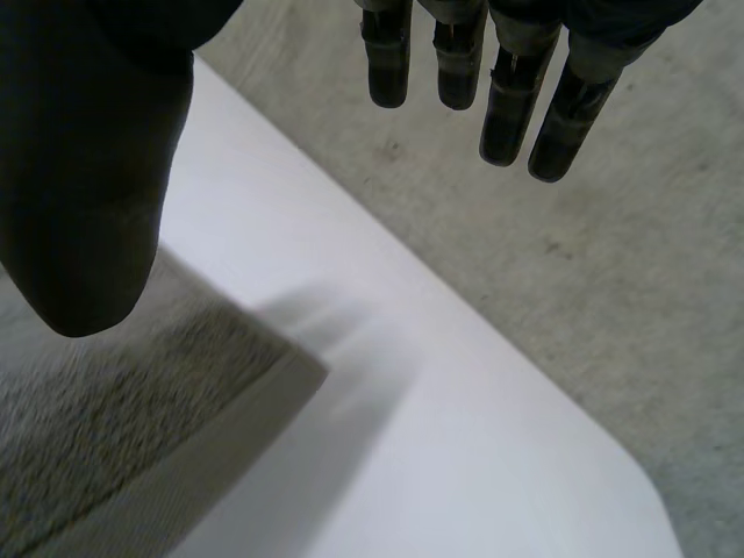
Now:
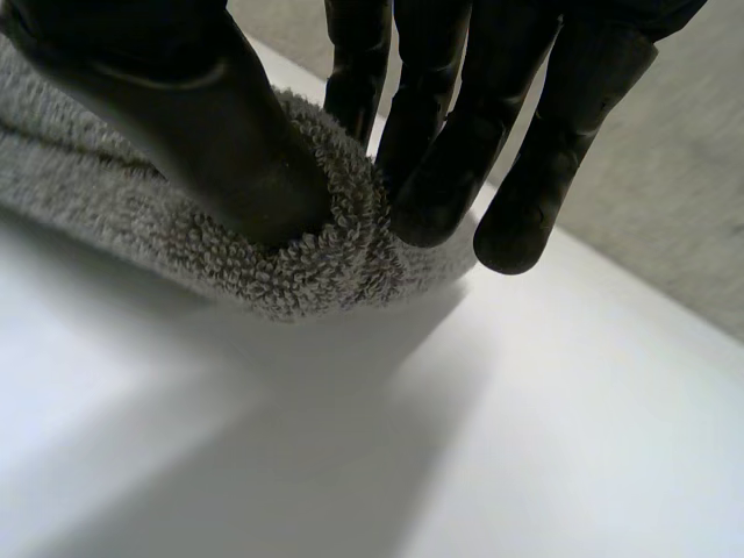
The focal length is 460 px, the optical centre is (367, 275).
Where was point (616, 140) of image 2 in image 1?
[446, 130]
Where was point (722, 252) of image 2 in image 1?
[534, 271]
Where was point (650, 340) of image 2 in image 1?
[434, 359]
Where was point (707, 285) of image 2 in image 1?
[517, 305]
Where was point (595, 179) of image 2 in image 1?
[421, 172]
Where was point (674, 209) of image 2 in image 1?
[495, 218]
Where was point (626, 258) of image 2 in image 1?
[443, 265]
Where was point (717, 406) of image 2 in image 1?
[482, 442]
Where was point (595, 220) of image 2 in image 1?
[417, 218]
